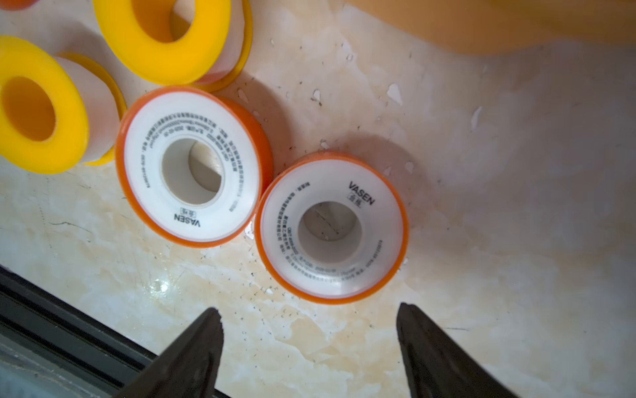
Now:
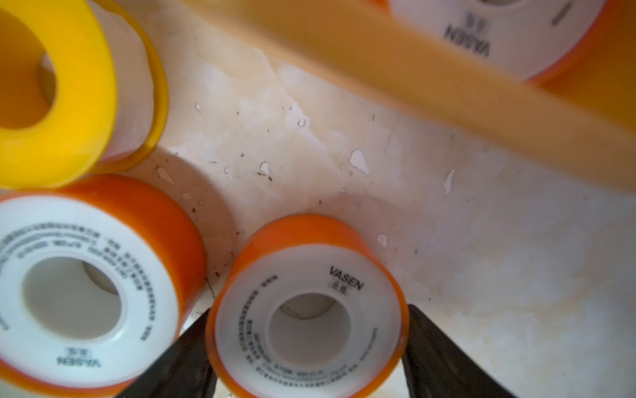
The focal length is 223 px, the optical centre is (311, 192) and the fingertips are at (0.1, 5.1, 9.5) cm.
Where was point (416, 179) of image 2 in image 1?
[444, 113]
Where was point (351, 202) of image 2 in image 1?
[385, 130]
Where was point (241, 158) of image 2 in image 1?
[300, 85]
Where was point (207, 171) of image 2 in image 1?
[273, 94]
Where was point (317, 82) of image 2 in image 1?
[366, 22]
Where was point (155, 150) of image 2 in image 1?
[240, 74]
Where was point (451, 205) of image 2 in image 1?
[476, 140]
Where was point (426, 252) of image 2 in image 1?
[448, 183]
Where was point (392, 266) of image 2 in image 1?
[415, 192]
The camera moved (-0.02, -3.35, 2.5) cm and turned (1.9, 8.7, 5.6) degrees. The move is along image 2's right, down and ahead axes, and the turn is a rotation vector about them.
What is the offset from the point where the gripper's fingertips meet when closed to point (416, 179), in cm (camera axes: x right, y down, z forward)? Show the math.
In image 1: (444, 113)
Lens distortion: small, but non-square pixels can throw off triangulation
Depth by eye: about 9.7 cm
Right of the camera = (x - centre x) * depth / focal length = (416 - 311) * 9.7 / 223 = 4.6 cm
Down from the camera = (y - centre y) * depth / focal length = (179 - 192) * 9.7 / 223 = -0.6 cm
Offset = (right, down, depth) - fingertips = (4.6, -0.6, 9.7) - (0.1, 5.1, 9.5) = (4.5, -5.7, 0.2) cm
Is that point where the fingertips would close? no
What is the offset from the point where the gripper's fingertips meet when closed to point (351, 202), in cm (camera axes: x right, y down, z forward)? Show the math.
In image 1: (385, 130)
Lens distortion: small, but non-square pixels can throw off triangulation
Depth by eye: about 9.7 cm
Right of the camera = (x - centre x) * depth / focal length = (351 - 311) * 9.7 / 223 = 1.7 cm
Down from the camera = (y - centre y) * depth / focal length = (202 - 192) * 9.7 / 223 = 0.4 cm
Offset = (right, down, depth) - fingertips = (1.7, 0.4, 9.7) - (0.1, 5.1, 9.5) = (1.6, -4.7, 0.2) cm
Is that point where the fingertips would close? no
